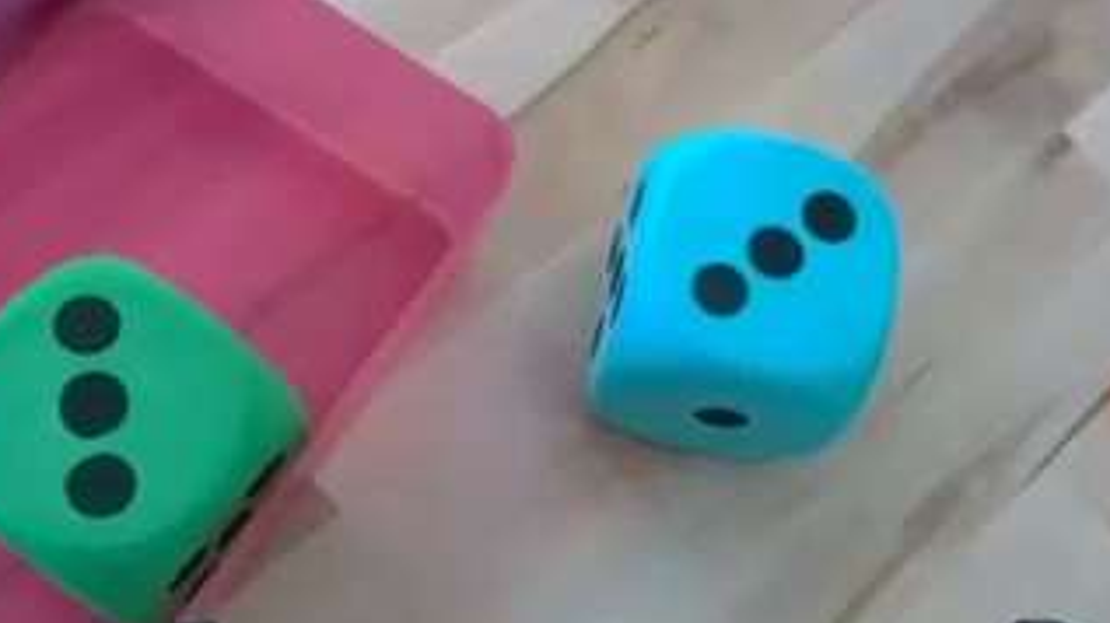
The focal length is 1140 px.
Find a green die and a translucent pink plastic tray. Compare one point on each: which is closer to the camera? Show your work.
Green die: pixel (110, 421), depth ≈ 29.0 cm
Translucent pink plastic tray: pixel (78, 92), depth ≈ 39.8 cm
Comparison: 29.0 < 39.8
Closer to the camera: green die
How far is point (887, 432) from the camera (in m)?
0.410
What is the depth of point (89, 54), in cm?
40.1
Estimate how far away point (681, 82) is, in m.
0.435
